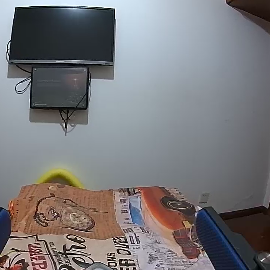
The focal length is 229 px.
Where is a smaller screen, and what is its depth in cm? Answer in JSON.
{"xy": [60, 88], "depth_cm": 148.5}
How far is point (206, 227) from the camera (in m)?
0.10
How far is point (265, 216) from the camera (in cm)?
188.0
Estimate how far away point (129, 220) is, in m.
0.87
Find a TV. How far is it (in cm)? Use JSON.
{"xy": [64, 35], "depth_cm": 143.6}
